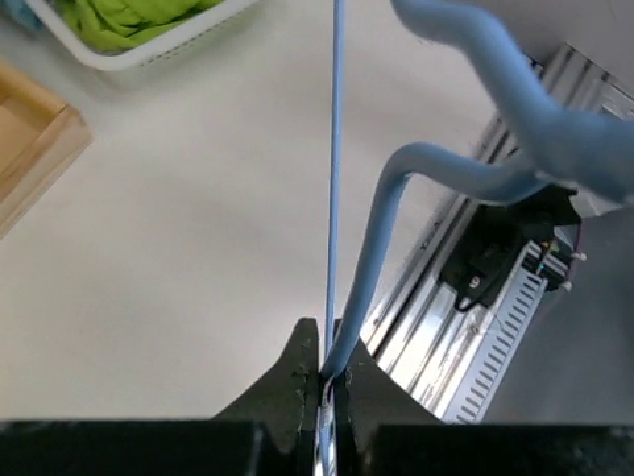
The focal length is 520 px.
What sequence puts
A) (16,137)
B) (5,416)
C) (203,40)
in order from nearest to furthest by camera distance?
1. (5,416)
2. (16,137)
3. (203,40)

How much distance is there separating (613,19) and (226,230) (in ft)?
1.872

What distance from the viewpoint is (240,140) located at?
0.606 m

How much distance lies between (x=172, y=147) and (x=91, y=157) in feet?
0.281

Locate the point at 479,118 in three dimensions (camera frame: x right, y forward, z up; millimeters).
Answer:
(212, 673, 156)

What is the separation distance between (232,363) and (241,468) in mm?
512

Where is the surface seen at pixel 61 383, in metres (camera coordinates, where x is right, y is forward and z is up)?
(-0.247, 0.496, -0.140)

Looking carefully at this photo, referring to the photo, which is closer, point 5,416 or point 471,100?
point 5,416

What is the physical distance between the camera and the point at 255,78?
63.5 cm

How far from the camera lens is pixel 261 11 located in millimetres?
667

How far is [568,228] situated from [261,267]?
38.6cm

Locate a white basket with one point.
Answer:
[177,48]

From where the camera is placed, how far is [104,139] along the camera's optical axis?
1.902 ft

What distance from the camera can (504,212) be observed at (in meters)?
0.571

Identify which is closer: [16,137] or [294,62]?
[16,137]

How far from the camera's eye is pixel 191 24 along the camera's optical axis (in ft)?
1.715

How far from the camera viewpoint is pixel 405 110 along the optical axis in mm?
657

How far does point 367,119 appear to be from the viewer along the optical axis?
643 millimetres
